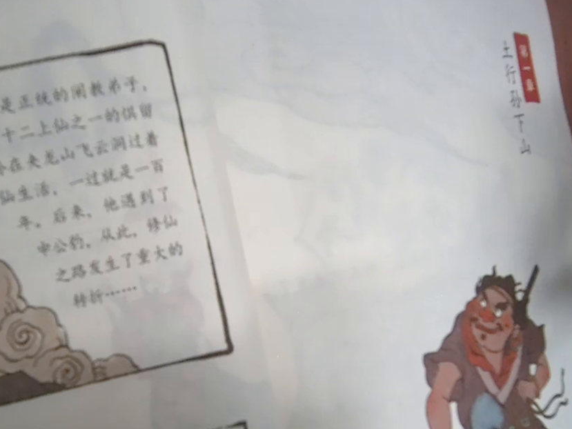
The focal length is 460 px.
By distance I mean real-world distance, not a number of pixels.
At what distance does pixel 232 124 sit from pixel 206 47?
19mm

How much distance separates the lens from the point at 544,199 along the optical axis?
18.6 centimetres

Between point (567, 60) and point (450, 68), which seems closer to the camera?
point (450, 68)

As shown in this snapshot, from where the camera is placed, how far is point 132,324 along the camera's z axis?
10.3cm

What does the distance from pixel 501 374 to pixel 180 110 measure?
13.1 centimetres

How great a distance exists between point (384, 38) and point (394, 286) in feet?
0.242

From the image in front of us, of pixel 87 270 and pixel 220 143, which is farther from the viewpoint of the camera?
pixel 220 143

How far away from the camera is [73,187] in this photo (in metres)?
0.104

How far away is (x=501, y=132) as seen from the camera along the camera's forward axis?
0.180 meters

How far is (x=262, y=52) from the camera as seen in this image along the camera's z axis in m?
0.133

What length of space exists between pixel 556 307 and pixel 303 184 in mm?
116

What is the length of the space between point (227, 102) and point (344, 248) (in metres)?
0.049

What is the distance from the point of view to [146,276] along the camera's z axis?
107 millimetres

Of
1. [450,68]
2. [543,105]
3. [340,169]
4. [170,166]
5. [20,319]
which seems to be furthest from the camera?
[543,105]

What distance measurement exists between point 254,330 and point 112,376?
0.036m

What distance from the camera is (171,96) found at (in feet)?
0.391

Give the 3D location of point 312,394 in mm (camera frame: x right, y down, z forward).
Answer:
(7, 46, 120)

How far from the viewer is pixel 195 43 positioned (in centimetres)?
12.5

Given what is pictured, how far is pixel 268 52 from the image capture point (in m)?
0.134

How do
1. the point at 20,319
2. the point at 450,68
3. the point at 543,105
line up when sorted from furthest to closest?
the point at 543,105 → the point at 450,68 → the point at 20,319

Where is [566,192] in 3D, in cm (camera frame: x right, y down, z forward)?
(11.2, -0.7, 19.5)

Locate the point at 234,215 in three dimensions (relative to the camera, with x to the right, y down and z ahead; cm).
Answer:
(-1.4, 0.1, 11.9)

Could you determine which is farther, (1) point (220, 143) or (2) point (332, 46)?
(2) point (332, 46)
